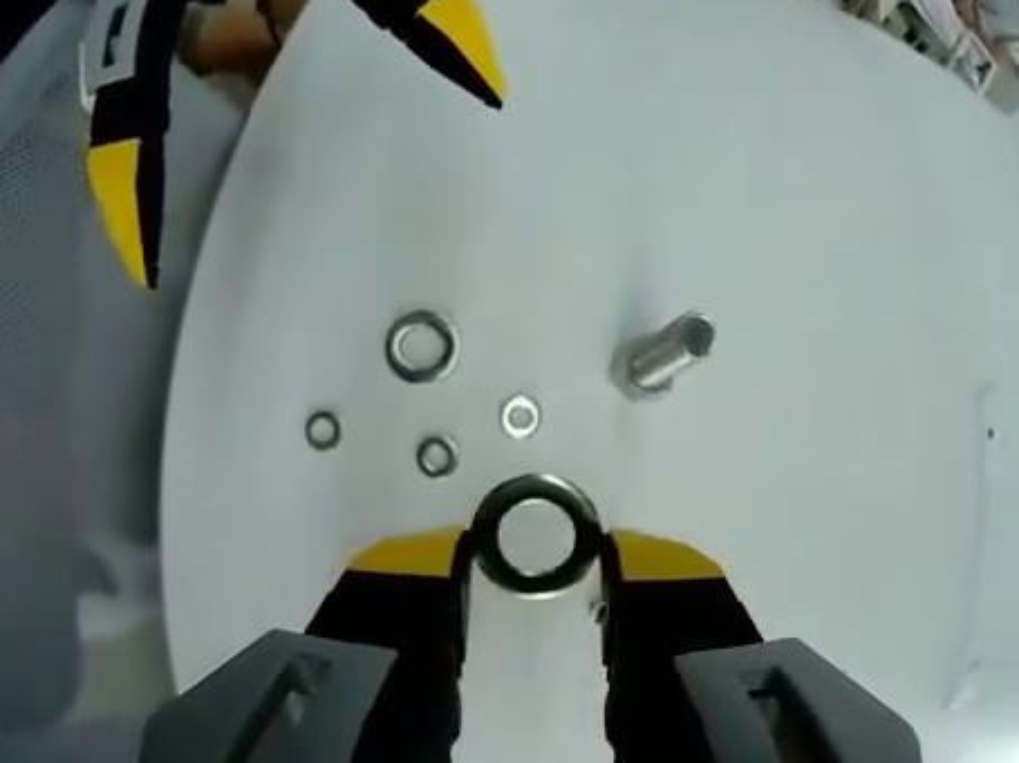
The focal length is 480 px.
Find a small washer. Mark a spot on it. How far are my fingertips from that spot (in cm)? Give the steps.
Where the fingertips would meet: pixel (532, 543), depth ≈ 12.5 cm
Small washer: pixel (419, 321), depth ≈ 22.6 cm
Forward = object depth - fingertip depth = 22.6 - 12.5 = 10.1 cm
Right of the fingertips ≈ -5.1 cm
Down from the fingertips ≈ -6.4 cm
Distance = sqrt(forward^2 + right^2 + down^2) = sqrt(10.1^2 + (-5.1)^2 + (-6.4)^2) = 13.0 cm
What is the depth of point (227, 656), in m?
0.168
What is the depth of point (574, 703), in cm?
17.9
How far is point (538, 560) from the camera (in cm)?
20.0
